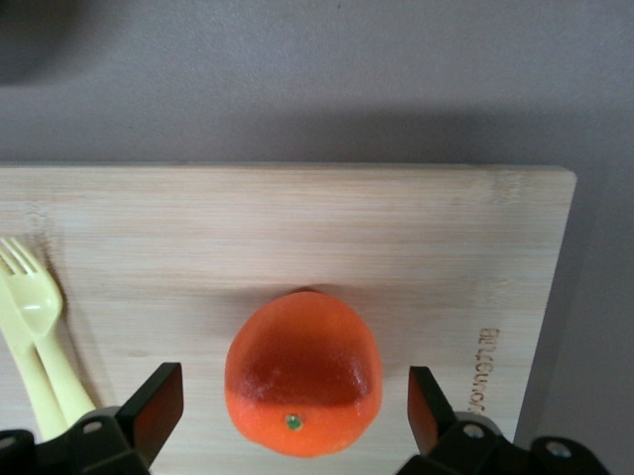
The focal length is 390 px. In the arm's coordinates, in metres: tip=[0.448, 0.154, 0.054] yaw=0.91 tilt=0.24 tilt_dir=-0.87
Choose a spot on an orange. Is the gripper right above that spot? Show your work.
Orange: at (302, 371)
Going straight down, the gripper lands at: (295, 386)
Error right in the image: about 0.003 m
Error up in the image: about 0.010 m
Image right, in the arm's axes = (cos(yaw), sin(yaw)) = (cos(0.91), sin(0.91)) = (0.614, 0.790)
Image up, in the arm's axes = (-sin(yaw), cos(yaw)) = (-0.790, 0.614)
Move = error right * image right + error up * image up = 0.003 * (0.614, 0.790) + 0.010 * (-0.790, 0.614) = (-0.006, 0.009) m
New position = tip + move = (0.448, 0.154) + (-0.006, 0.009) = (0.442, 0.163) m
Distance to move = sqrt((-0.006)^2 + 0.009^2) = 0.011 m
Lined up (within 0.02 m)? 0.011 < 0.02, so yes
